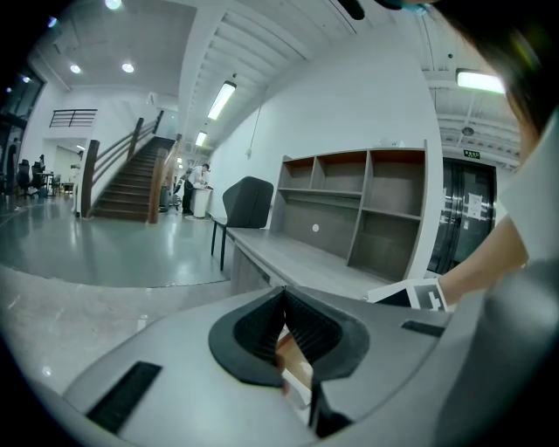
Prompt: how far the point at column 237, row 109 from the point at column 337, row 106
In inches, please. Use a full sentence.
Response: The real-world distance between the point at column 237, row 109 and the point at column 337, row 106 is approximately 102.5in.

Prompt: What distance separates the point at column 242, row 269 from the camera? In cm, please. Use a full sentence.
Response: The camera is separated from the point at column 242, row 269 by 88.8cm.

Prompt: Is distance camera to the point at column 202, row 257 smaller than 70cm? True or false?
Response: False

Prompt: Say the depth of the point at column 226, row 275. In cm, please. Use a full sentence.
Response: The point at column 226, row 275 is at a depth of 102.4cm.

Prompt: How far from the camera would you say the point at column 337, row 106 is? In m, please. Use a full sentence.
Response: Relative to the camera, the point at column 337, row 106 sits at a depth of 0.725m.

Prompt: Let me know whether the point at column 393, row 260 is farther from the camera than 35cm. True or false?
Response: True

